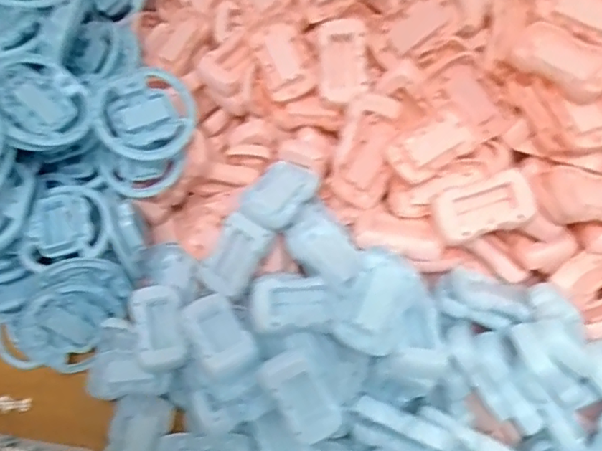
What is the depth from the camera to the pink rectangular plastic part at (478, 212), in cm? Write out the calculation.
Edge pixels: (435, 223), (532, 191)
Real span across the view ~ 9.5 cm
Apparent span = sqrt((532 - 435)**2 + (223 - 191)**2) = 102 px
Focal length ~ 550 px
Depth = focal length * real span / apparent span = 550 * 9.5 / 102 = 51.2 cm
